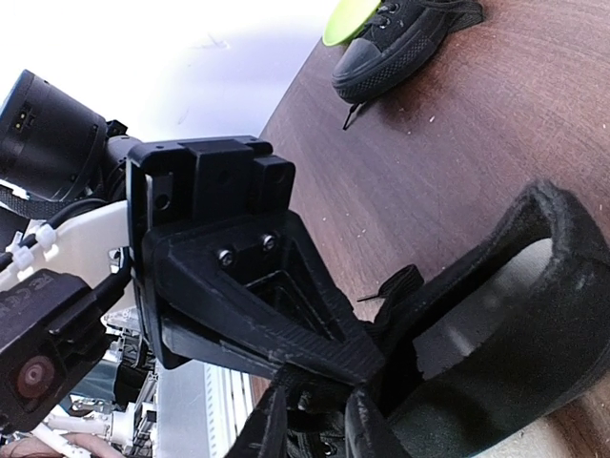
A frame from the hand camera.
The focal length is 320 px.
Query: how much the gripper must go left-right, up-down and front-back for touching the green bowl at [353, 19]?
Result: 5.6 cm right, then 19.5 cm up, then 39.6 cm forward.
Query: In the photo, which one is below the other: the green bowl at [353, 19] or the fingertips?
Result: The fingertips.
